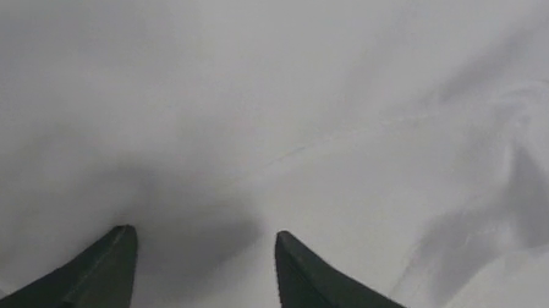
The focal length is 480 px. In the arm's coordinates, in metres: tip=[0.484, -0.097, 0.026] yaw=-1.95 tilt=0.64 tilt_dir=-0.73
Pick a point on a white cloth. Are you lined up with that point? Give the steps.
White cloth: at (360, 66)
Spot straight below the gripper: (193, 225)
Gap right in the picture ≈ 0.056 m
Gap up in the picture ≈ 0.051 m
Picture right, in the arm's axes = (cos(yaw), sin(yaw)) = (cos(-1.95), sin(-1.95)) = (-0.370, -0.929)
Picture up, in the arm's axes = (-sin(yaw), cos(yaw)) = (0.929, -0.370)
Move = gap right * picture right + gap up * picture up = 0.056 * (-0.370, -0.929) + 0.051 * (0.929, -0.370) = (0.027, -0.071) m
Goal = tip + move = (0.484, -0.097) + (0.027, -0.071) = (0.511, -0.168) m
Length of the move = sqrt(0.027^2 + (-0.071)^2) = 0.076 m
Lined up (within 0.02 m)? 0.076 >= 0.02, so no
